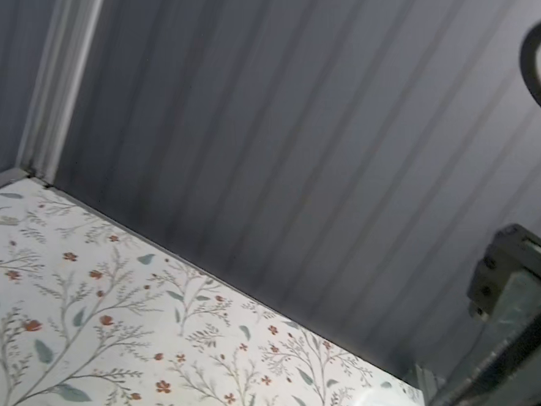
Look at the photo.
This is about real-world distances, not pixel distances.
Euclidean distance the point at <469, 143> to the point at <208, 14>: 41 centimeters
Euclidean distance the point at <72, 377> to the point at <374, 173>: 46 centimeters
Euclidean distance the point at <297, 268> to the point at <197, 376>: 26 centimeters
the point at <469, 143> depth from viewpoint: 58 centimeters
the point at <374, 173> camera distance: 62 centimeters
